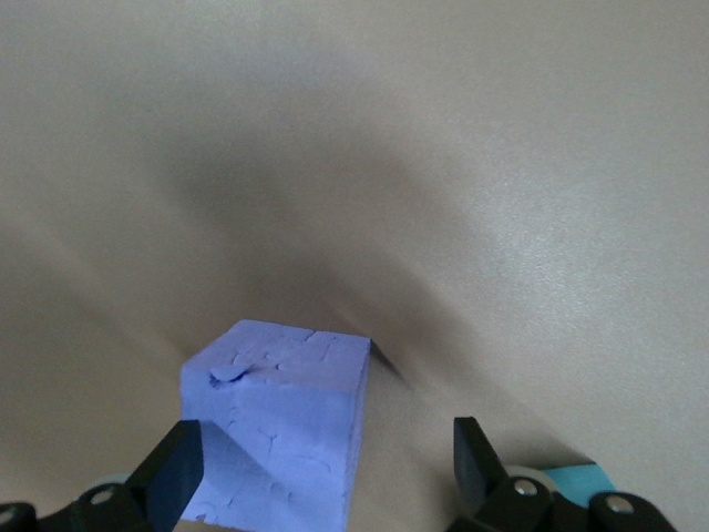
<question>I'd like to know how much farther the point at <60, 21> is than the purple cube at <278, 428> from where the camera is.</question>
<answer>5.0 cm</answer>
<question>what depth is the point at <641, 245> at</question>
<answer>17.3 cm</answer>
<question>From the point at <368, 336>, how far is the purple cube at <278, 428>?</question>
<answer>6.8 cm</answer>
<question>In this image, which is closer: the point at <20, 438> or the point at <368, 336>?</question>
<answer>the point at <368, 336></answer>
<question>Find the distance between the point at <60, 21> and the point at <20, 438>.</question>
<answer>21.0 cm</answer>
